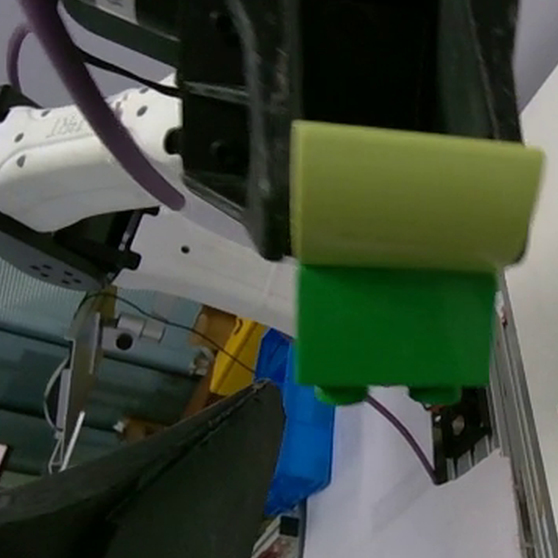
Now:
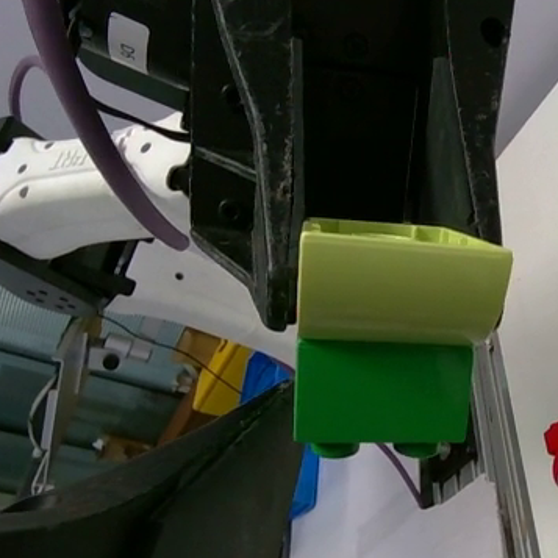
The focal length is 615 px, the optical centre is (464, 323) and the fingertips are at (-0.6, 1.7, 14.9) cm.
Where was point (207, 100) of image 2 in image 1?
[196, 29]
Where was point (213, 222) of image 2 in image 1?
[206, 166]
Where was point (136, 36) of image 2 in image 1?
out of view
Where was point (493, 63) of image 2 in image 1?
out of view
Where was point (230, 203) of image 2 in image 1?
[224, 145]
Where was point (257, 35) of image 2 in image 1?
out of view
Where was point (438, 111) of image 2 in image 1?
[450, 30]
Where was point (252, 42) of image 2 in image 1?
out of view
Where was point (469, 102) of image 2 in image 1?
[484, 17]
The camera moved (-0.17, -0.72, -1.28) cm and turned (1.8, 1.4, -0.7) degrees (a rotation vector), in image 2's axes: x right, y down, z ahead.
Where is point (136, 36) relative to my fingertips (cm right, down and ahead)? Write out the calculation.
Match in image 1: out of view, so can't triangulate
Estimated depth ≈ 21.8 cm
Right of the camera ≈ -11.8 cm
Down from the camera ≈ -10.3 cm
Offset = (right, down, depth) - fingertips = (-11.8, -10.3, 21.8) - (-0.6, 1.7, 14.9) = (-11.2, -12.0, 6.9) cm
Between the fingers? no
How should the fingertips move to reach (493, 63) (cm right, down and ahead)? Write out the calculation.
Match in image 1: out of view, so can't triangulate
Estimated depth ≈ 15.1 cm
Right of the camera = (x - centre x) × depth / focal length = (493 - 464) × 15.1 / 615 = 0.7 cm
Down from the camera = (y - centre y) × depth / focal length = (63 - 323) × 15.1 / 615 = -6.4 cm
Offset = (right, down, depth) - fingertips = (0.7, -6.4, 15.1) - (-0.6, 1.7, 14.9) = (1.3, -8.1, 0.2) cm
Between the fingers? no
